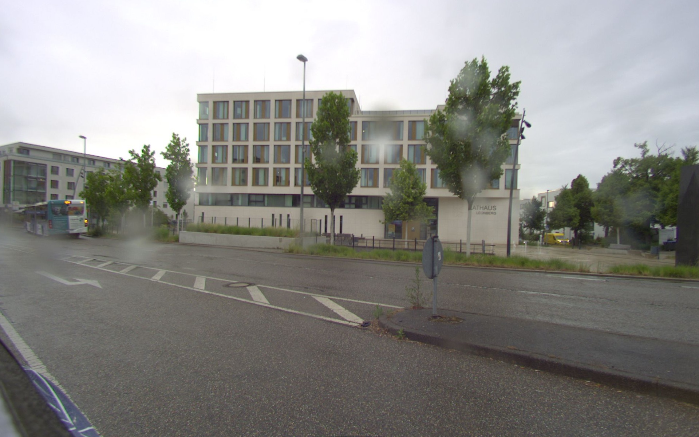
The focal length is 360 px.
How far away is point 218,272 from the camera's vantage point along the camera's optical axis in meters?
11.2

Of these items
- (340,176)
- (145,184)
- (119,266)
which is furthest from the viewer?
(145,184)

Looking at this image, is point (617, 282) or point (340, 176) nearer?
point (617, 282)

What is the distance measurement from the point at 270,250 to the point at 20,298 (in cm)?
1256

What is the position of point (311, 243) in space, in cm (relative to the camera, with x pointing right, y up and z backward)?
(-187, -142, -2044)

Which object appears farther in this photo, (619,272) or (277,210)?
(277,210)

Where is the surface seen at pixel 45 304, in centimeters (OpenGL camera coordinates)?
(-564, -160, -686)

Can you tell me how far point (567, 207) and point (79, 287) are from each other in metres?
49.5

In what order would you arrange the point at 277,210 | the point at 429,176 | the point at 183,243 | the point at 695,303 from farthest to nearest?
the point at 277,210, the point at 429,176, the point at 183,243, the point at 695,303

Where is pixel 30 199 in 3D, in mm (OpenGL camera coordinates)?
(-67783, 3700, -78436)

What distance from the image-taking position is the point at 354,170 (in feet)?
58.1

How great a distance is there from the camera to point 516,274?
1081 cm

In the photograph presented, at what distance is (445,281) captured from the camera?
948 centimetres

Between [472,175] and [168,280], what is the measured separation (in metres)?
11.6

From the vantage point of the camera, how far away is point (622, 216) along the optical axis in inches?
1301

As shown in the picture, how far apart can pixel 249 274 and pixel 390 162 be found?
4238cm

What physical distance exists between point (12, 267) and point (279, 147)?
4273 centimetres

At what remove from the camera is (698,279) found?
9821 mm

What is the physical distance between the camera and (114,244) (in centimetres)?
2489

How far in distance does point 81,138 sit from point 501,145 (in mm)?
41212

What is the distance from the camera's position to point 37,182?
3039 inches

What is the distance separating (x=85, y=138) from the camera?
1507 inches

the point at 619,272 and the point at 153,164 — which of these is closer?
the point at 619,272
